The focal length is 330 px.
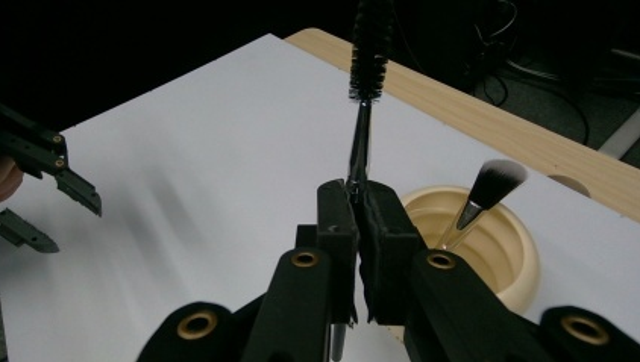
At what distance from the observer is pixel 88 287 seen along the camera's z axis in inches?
12.94

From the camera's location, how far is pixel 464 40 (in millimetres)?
1359

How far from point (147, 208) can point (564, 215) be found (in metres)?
0.444

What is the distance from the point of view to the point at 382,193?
0.322 feet

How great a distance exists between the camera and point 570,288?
26.9cm

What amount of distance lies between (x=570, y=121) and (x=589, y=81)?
0.671 ft

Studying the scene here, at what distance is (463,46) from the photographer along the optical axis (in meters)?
1.374

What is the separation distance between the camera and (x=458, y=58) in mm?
1422

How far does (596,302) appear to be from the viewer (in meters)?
0.261

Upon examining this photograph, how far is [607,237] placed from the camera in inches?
11.60

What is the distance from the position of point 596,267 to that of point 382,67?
302mm

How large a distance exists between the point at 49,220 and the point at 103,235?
0.288 ft

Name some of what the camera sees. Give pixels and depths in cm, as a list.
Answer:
- cup [522,265]: 19.1 cm
- spoolie brush [367,52]: 9.5 cm

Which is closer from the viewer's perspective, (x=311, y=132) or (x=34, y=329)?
(x=34, y=329)

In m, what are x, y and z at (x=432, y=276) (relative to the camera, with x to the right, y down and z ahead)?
(0.022, 0.019, 0.065)

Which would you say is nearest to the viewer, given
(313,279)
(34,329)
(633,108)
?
(313,279)

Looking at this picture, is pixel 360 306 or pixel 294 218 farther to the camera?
pixel 294 218

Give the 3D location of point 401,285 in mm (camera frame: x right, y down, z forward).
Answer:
(19, 24, 76)
